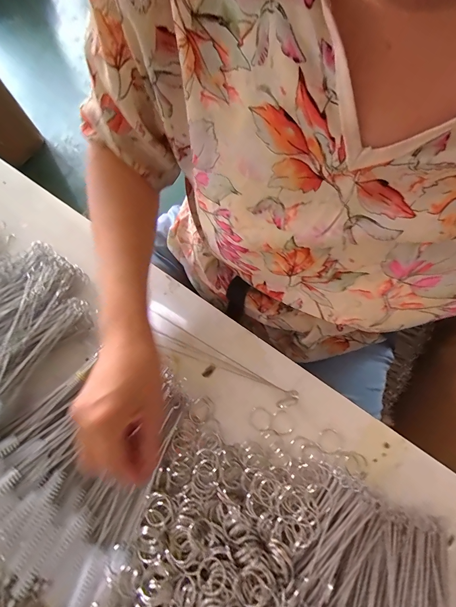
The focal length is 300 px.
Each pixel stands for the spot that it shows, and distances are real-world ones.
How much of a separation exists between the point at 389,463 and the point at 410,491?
0.094ft

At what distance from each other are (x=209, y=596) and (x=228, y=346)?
229 mm

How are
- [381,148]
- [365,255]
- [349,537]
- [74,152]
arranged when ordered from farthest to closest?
[74,152], [349,537], [365,255], [381,148]

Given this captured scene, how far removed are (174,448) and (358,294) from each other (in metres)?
0.240

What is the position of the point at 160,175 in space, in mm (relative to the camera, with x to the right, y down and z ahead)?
(-72, -136, 315)

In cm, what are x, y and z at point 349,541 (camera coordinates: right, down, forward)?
(10.9, 21.4, 26.6)

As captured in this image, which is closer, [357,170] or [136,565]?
[357,170]

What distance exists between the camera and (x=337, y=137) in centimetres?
16.0

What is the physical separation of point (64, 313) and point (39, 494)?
0.181 metres

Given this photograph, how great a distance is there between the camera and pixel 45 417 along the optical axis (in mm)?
297

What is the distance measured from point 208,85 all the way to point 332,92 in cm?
7.6

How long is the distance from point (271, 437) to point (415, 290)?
0.209 m

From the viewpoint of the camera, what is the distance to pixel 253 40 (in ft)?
0.505

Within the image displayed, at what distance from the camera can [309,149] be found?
0.577 feet

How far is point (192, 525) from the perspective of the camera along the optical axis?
27.3cm

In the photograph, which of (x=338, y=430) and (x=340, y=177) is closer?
(x=340, y=177)

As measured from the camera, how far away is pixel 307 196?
196 mm

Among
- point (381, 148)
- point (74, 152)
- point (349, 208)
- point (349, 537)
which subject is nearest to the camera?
point (381, 148)

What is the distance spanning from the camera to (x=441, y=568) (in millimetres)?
280

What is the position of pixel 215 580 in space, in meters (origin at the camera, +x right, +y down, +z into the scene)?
(-0.010, 0.238, 0.254)

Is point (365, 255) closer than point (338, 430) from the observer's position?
Yes

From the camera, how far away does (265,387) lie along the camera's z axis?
0.340 m

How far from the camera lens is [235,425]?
327mm
